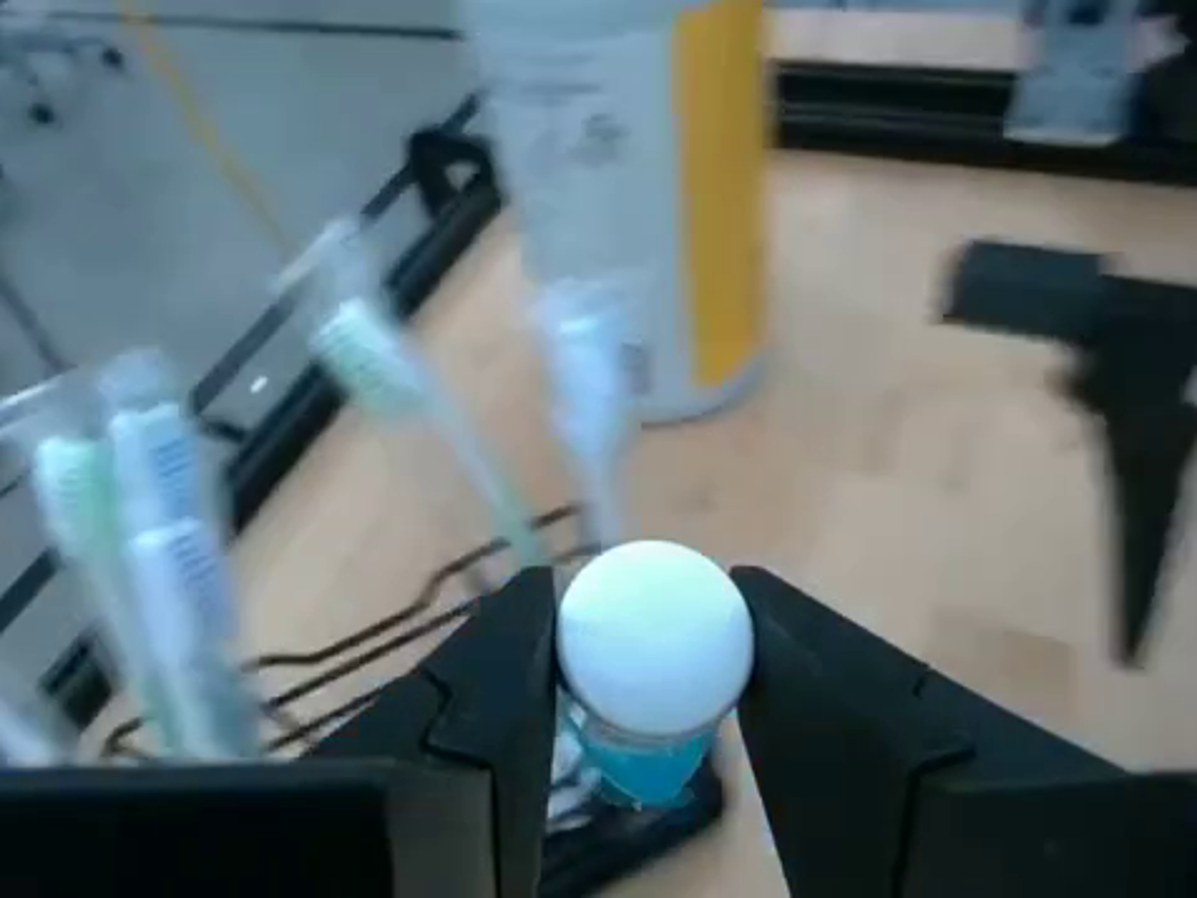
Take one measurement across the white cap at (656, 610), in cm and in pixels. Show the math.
Actual size ≈ 2.1 cm
Edge pixels: (656, 542), (656, 735)
Size in pixels = 735 - 542 = 193 px
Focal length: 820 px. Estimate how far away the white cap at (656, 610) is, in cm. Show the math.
Distance from the camera = focal length · actual size / size in pixels = 820 · 2.1 / 193 = 8.9 cm
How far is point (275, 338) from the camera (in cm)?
181.4
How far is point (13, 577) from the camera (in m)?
1.523
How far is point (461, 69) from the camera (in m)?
2.442
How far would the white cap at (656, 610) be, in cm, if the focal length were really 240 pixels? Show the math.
Distance from the camera = focal length · actual size / size in pixels = 240 · 2.1 / 193 = 2.6 cm
